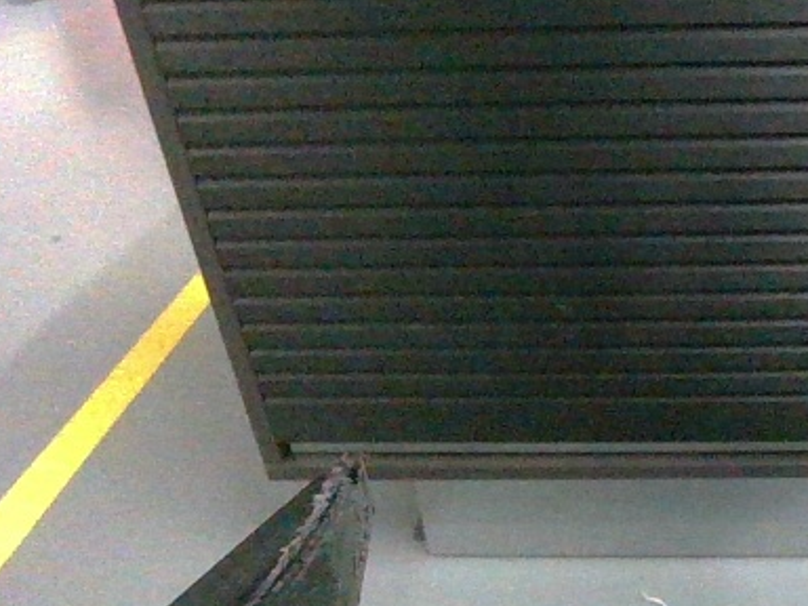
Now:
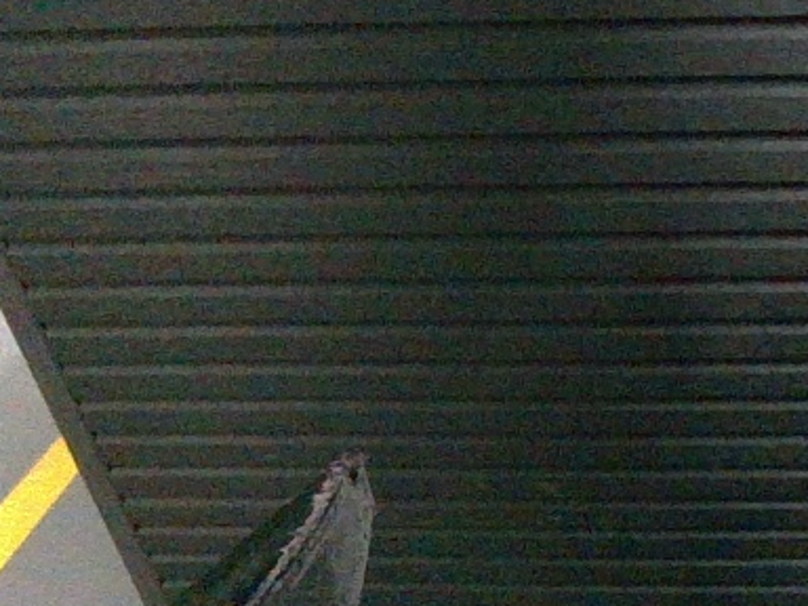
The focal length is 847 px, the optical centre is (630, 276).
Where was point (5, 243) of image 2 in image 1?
[187, 139]
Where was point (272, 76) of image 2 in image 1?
[391, 12]
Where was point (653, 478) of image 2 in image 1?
[656, 328]
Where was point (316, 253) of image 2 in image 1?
[413, 145]
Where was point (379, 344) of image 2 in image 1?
[455, 216]
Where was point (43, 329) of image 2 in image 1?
[207, 206]
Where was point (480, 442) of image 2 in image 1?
[527, 297]
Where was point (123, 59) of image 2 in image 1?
[287, 0]
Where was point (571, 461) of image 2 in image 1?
[595, 313]
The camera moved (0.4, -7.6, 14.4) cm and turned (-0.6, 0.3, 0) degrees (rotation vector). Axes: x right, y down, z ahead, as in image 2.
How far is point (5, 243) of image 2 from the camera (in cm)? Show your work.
Match in image 1: (187, 139)
Lens distortion: small
With the camera's turn undone = (187, 139) rotated by (0.6, -0.3, 0) degrees = (181, 129)
Disparity in x = 181 - 5 = 176 px
Pixels from centre = 181 - 630 = -449 px
Depth = (focal length * move right - pixels from centre * move ahead) / disparity = (847 * 0.4 - (-449) * 14.4) / 176 = (338.8 - (-6465.6)) / 176 = 6804.4 / 176 = 38.7 cm
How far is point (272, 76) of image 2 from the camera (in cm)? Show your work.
Match in image 1: (391, 12)
Lens distortion: small
With the camera's turn undone = (391, 12) rotated by (0.6, -0.3, 0) degrees = (385, 2)
Disparity in x = 385 - 272 = 113 px
Pixels from centre = 385 - 630 = -245 px
Depth = (focal length * move right - pixels from centre * move ahead) / disparity = (847 * 0.4 - (-245) * 14.4) / 113 = (338.8 - (-3528)) / 113 = 3866.8 / 113 = 34.2 cm
